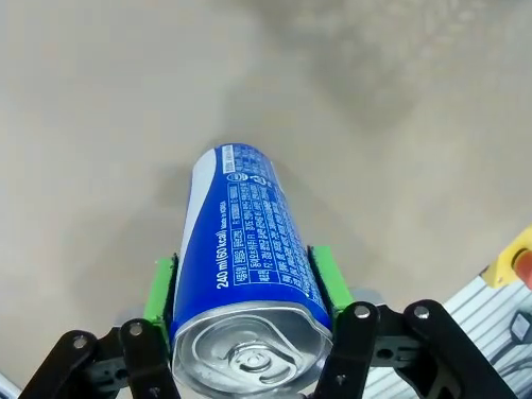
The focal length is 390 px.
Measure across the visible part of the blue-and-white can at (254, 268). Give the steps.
True size: about 4.2 cm
Edge pixels: (179, 271), (309, 267)
Size in the image = sqrt((309 - 179)^2 + (271 - 267)^2) = 130 px
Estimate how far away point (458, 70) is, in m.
0.22
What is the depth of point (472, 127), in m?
0.23
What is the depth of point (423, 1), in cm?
20.9
